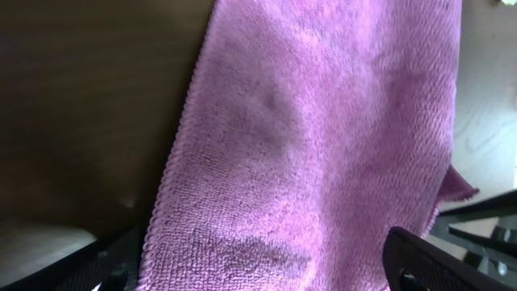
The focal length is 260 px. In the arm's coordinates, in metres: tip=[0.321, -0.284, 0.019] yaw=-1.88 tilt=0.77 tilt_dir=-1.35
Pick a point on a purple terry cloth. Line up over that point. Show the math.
Purple terry cloth: pixel (309, 162)
Spot straight below the gripper: (224, 220)
Error right in the image: about 0.050 m
Error up in the image: about 0.021 m
Image right, in the arm's axes = (cos(yaw), sin(yaw)) = (cos(-1.88), sin(-1.88)) = (-0.304, -0.953)
Image up, in the arm's axes = (-sin(yaw), cos(yaw)) = (0.953, -0.304)
Move = error right * image right + error up * image up = 0.050 * (-0.304, -0.953) + 0.021 * (0.953, -0.304) = (0.005, -0.054) m
Goal = tip + move = (0.321, -0.284) + (0.005, -0.054) = (0.326, -0.338) m
Distance to move = sqrt(0.005^2 + (-0.054)^2) = 0.054 m
Already lined up (within 0.02 m)? 0.054 >= 0.02, so no
